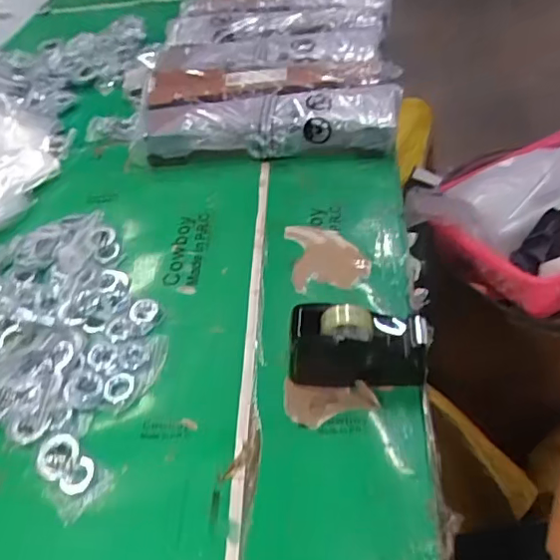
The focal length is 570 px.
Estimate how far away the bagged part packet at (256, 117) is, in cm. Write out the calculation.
Edge pixels: (144, 132), (397, 118)
True size ≈ 31.9 cm
Size in pixels = √((397 - 144)² + (132 - 118)²) = 253 px
Distance from the camera = focal length · true size / size in pixels = 570 · 31.9 / 253 = 71.9 cm
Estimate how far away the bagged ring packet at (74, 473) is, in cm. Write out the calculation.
Edge pixels: (42, 443), (93, 503)
True size ≈ 6.6 cm
Size in pixels = √((93 - 42)² + (503 - 443)²) = 79 px
Distance from the camera = focal length · true size / size in pixels = 570 · 6.6 / 79 = 47.6 cm
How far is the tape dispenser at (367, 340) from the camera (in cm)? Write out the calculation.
Edge pixels: (289, 345), (429, 345)
True size ≈ 12.0 cm
Size in pixels = 429 - 289 = 140 px
Distance from the camera = focal length · true size / size in pixels = 570 · 12.0 / 140 = 48.9 cm
